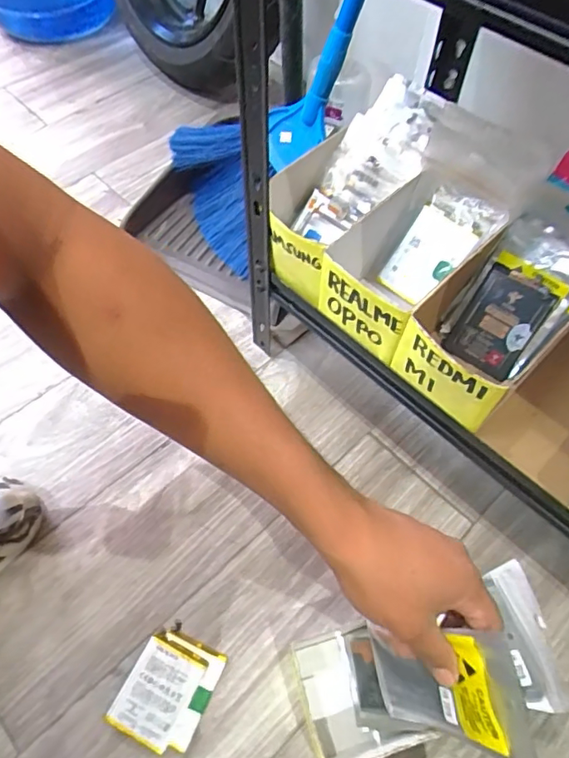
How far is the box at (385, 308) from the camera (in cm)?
50.8
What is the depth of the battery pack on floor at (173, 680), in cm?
49.5
